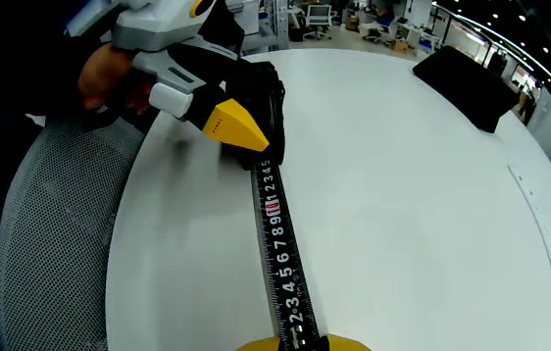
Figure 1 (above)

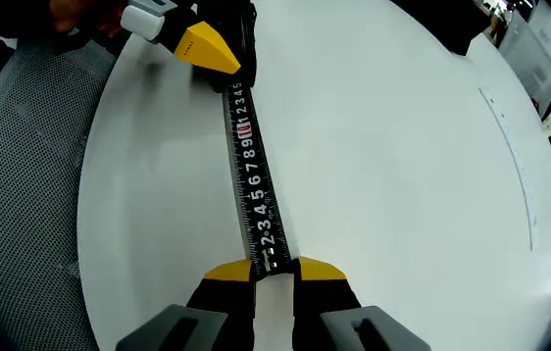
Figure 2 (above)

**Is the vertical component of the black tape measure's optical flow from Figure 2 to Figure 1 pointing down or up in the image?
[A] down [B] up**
A

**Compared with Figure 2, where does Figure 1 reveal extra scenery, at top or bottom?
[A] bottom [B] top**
B

